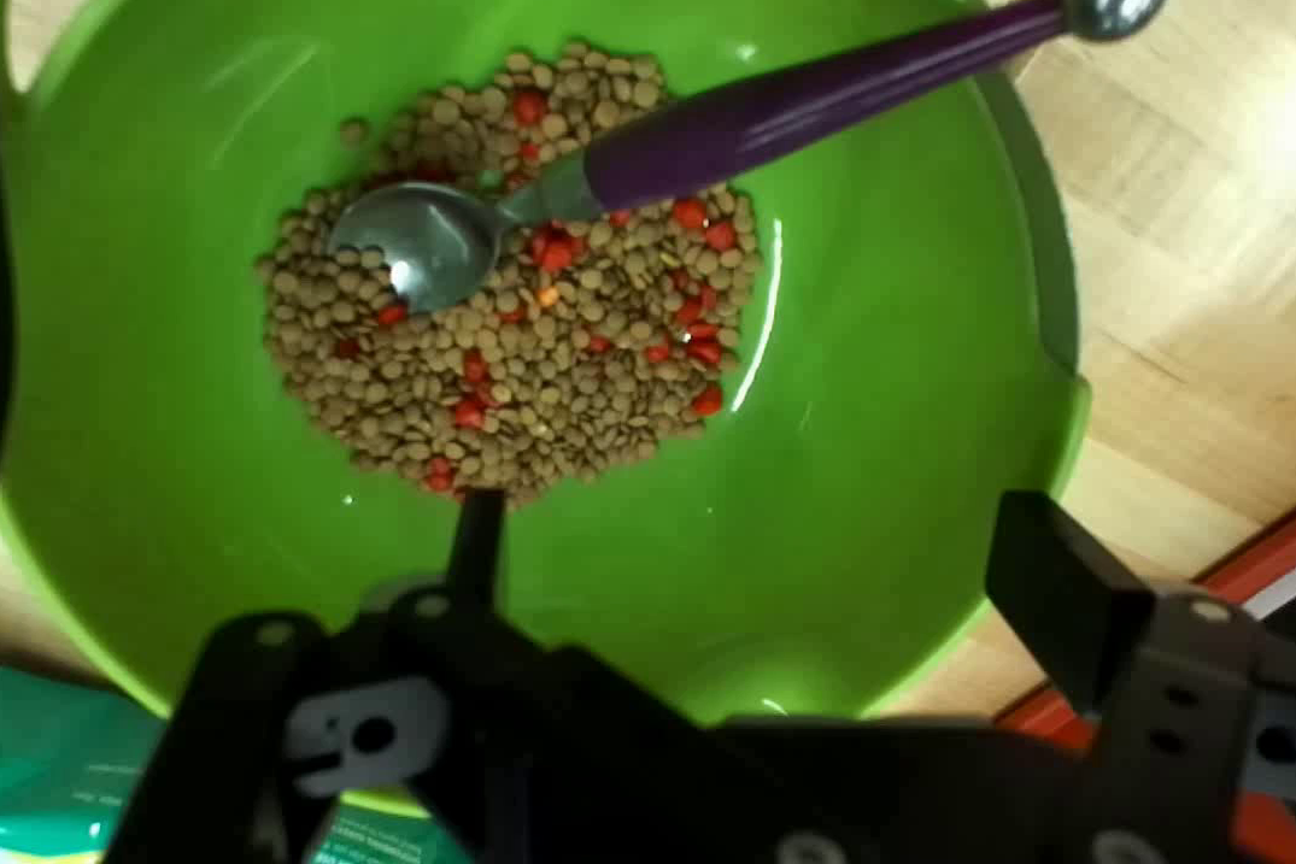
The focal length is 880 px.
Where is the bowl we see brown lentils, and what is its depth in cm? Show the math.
Position in the image: (543, 357)
Edge pixels: (281, 379), (737, 189)
Span in the image = √((737 - 281)² + (379 - 189)²) = 494 px
True span ≈ 11.9 cm
Distance = focal length × true span / span in the image = 880 × 11.9 / 494 = 21.2 cm
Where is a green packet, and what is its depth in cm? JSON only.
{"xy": [1, 742], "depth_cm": 25.0}
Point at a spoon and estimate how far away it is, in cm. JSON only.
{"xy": [746, 129], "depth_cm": 11.3}
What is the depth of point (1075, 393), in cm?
14.5
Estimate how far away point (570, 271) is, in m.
0.214
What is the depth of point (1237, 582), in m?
0.291
